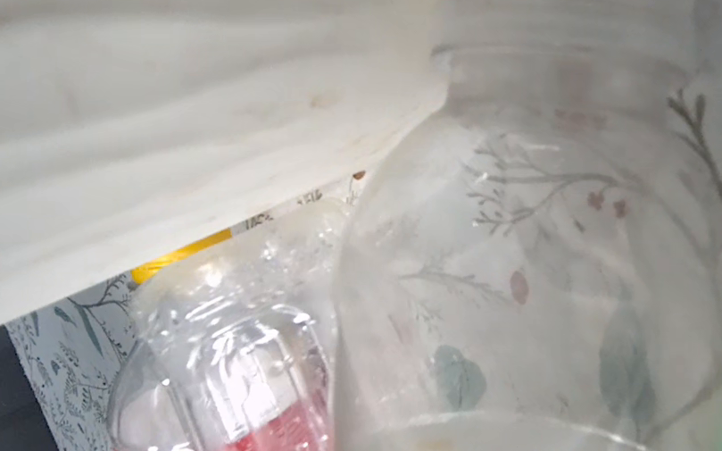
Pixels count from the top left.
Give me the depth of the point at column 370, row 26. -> 9.8 centimetres or so.
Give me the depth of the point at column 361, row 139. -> 12.6 centimetres or so.
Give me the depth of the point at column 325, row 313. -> 14.9 centimetres or so.
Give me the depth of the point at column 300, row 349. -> 14.7 centimetres or so.
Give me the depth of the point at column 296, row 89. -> 9.8 centimetres or so.
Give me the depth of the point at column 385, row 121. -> 12.5 centimetres or so.
